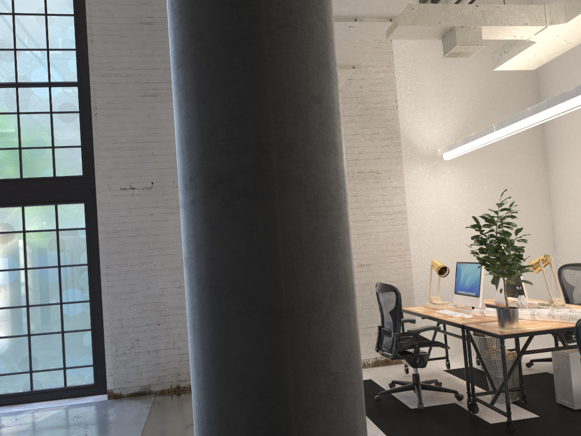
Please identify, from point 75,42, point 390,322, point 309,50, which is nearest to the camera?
point 309,50

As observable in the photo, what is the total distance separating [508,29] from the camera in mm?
4033

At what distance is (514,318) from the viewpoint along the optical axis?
12.6ft

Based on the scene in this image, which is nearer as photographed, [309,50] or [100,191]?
[309,50]

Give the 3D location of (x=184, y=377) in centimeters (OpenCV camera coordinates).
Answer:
(-119, 170, 563)

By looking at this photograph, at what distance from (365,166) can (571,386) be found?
10.5 feet

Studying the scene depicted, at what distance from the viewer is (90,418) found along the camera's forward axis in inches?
191

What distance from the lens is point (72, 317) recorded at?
577 cm

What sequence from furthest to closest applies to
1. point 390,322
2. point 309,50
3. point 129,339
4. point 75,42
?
point 75,42
point 129,339
point 390,322
point 309,50

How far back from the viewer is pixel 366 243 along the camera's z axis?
19.9 feet

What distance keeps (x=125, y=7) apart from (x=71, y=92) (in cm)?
116

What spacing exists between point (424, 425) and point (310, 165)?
3306 millimetres

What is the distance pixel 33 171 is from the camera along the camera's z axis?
5.79 m

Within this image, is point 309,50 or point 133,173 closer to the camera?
point 309,50

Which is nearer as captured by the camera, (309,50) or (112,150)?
(309,50)

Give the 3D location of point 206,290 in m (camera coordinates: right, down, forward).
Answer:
(-0.23, 0.18, 1.38)

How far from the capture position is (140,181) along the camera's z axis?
5675mm

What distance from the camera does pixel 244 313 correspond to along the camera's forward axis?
133cm

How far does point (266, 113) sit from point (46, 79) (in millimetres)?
5494

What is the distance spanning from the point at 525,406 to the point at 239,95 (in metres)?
4.07

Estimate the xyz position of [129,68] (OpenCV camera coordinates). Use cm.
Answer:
(-184, -178, 573)

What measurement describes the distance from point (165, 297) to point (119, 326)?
584 mm

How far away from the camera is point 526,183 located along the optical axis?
649cm
